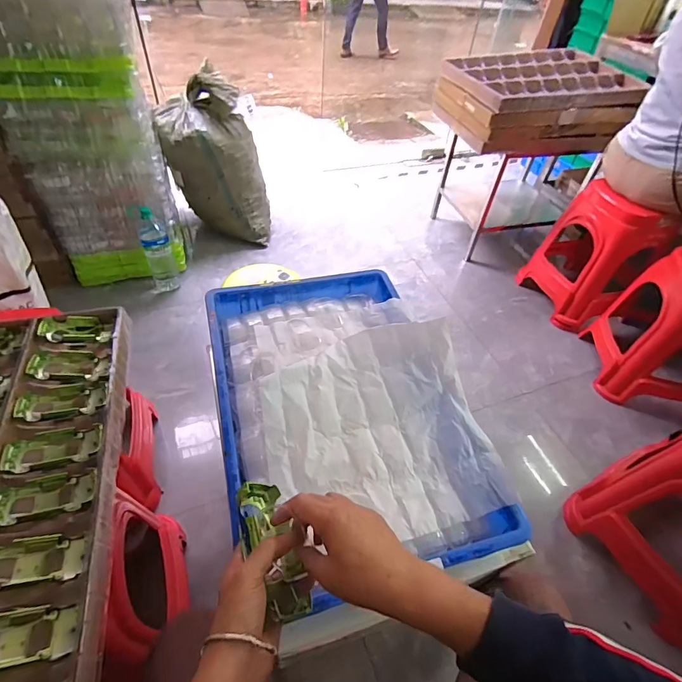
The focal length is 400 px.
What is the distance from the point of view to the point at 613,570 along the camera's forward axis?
982 millimetres

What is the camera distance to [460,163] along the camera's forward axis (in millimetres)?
2532

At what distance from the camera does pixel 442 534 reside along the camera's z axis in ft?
1.727

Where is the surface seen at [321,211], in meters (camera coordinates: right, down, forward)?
(-0.104, -0.675, 2.063)

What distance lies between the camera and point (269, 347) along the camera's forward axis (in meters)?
0.694

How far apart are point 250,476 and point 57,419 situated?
0.345m

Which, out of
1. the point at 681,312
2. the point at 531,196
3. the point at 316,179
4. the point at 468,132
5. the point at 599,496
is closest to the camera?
the point at 599,496

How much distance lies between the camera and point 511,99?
4.332ft

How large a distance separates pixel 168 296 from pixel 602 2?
101.83 inches

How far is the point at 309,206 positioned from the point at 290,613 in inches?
77.12

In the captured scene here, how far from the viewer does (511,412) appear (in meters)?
1.317

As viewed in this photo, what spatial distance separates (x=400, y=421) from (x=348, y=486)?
12.6cm

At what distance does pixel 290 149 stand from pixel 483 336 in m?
1.770

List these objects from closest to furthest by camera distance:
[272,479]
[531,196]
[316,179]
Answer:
[272,479]
[531,196]
[316,179]

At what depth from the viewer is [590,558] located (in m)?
0.999

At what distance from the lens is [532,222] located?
2044mm

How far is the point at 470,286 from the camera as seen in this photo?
171.4 centimetres

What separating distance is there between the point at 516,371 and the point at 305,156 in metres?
1.816

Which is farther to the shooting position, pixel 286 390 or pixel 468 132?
pixel 468 132

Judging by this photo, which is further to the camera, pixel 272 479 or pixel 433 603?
pixel 272 479

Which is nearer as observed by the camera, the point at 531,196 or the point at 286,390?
the point at 286,390

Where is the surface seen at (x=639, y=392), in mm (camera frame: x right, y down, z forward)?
(987, 171, 1311)

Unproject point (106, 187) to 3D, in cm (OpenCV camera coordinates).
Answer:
(-79.8, -52.1, 134.9)
